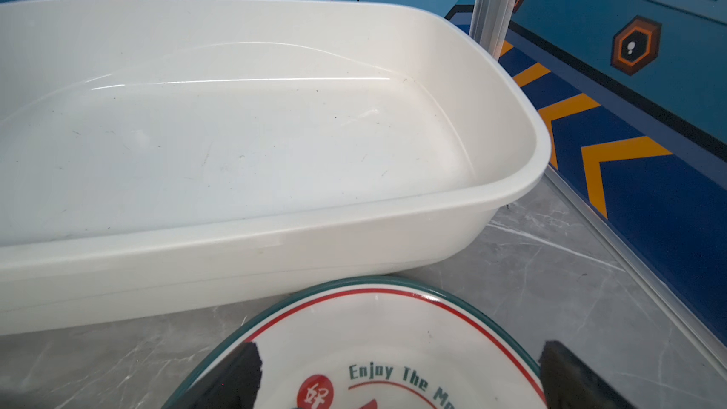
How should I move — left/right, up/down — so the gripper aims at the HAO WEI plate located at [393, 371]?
left 0.2 cm, down 7.1 cm
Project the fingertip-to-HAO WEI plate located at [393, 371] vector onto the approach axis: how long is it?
4.1 cm
